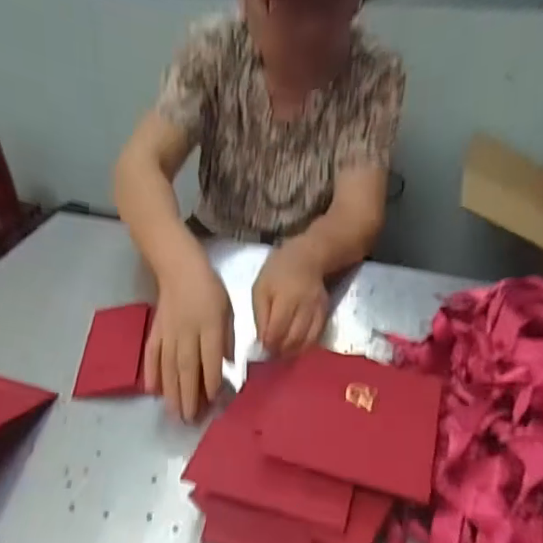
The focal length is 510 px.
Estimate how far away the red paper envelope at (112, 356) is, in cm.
59.8
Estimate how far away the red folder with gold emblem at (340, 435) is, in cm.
47.6
